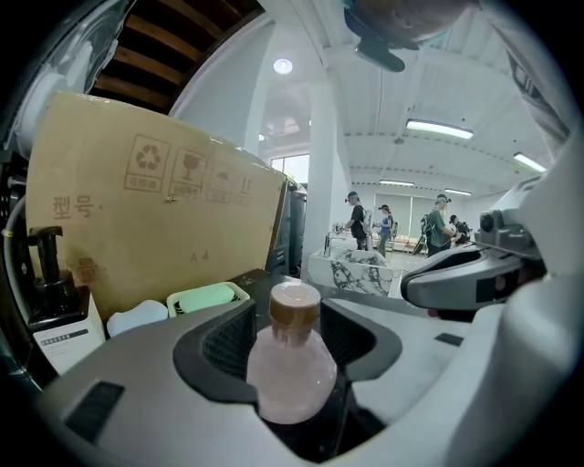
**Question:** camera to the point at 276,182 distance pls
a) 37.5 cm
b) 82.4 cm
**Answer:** a) 37.5 cm

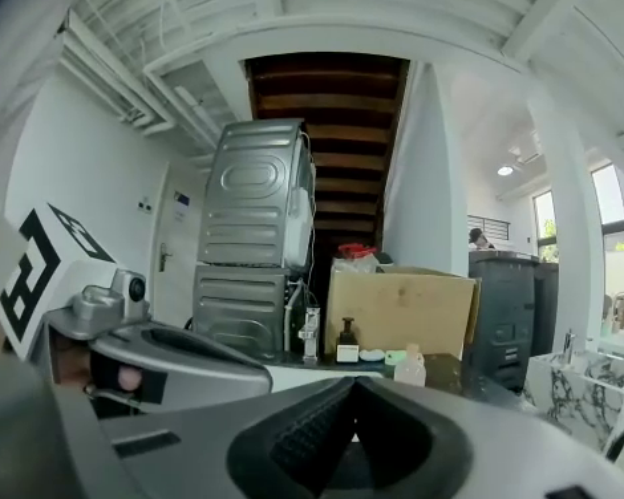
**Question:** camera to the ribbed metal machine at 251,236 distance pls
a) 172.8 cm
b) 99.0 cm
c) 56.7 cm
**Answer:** b) 99.0 cm

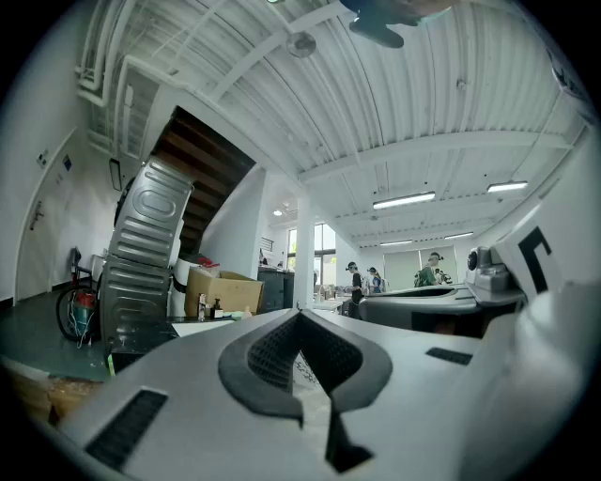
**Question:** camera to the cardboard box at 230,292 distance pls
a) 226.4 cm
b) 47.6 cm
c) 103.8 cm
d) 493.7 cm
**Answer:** c) 103.8 cm

